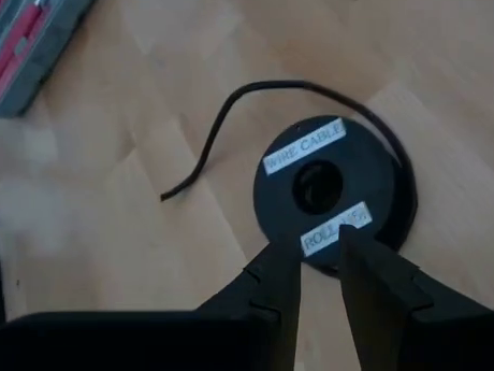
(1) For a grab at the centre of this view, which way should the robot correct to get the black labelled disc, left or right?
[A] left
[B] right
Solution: B
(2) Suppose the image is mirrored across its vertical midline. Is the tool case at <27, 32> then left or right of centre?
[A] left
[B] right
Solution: B
